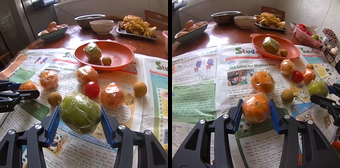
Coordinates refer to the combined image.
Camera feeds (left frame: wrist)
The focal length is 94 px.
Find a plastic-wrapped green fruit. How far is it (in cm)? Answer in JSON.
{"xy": [80, 112], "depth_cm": 8.9}
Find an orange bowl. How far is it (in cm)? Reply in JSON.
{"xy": [119, 52], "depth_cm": 23.5}
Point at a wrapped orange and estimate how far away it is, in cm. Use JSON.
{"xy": [27, 85], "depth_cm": 16.8}
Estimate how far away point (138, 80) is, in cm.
17.0
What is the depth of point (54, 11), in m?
0.94
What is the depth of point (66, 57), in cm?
27.5
